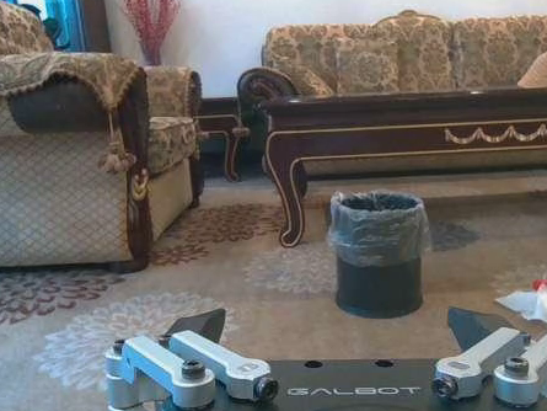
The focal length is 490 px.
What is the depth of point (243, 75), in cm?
268.2
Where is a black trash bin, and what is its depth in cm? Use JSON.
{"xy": [377, 234], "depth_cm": 112.6}
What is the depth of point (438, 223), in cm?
192.3
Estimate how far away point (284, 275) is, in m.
1.481
